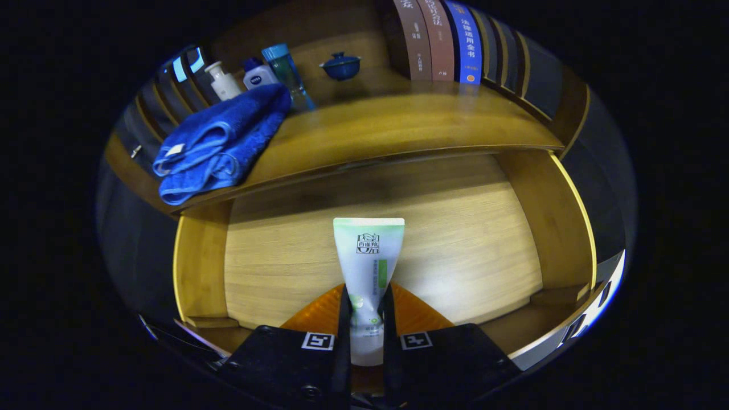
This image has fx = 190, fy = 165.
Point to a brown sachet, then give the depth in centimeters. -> Not in this picture.
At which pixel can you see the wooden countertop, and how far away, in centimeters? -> (398, 125), 15.1 centimetres
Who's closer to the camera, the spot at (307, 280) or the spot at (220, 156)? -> The spot at (220, 156).
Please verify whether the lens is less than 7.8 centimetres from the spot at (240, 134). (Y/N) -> N.
